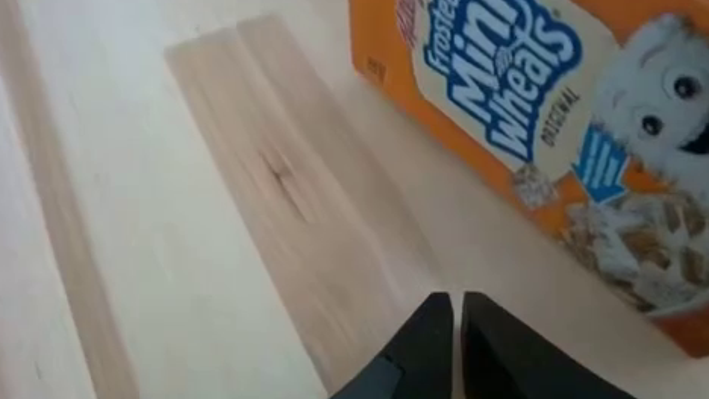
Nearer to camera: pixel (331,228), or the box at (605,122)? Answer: box at (605,122)
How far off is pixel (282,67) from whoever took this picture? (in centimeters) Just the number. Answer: 15.7
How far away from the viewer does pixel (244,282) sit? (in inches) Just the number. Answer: 4.8
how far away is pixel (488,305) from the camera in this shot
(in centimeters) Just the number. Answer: 9.2
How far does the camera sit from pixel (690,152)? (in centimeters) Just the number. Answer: 7.3
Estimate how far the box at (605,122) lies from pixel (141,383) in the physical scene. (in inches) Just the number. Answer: 4.3
